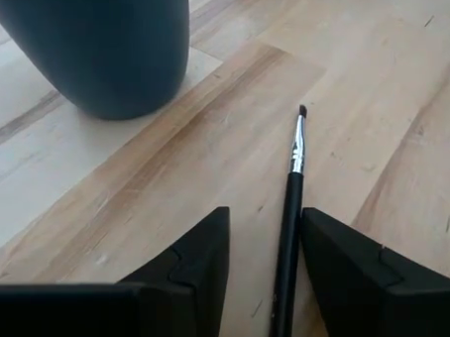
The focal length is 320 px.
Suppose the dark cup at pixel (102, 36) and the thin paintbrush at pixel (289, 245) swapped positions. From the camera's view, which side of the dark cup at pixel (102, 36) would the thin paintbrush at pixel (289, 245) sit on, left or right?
left

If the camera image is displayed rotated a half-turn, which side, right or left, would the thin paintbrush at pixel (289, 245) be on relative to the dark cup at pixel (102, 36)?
left

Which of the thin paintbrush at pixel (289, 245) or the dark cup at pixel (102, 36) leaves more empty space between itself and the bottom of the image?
the dark cup

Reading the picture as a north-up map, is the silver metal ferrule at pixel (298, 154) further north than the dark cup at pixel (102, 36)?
no

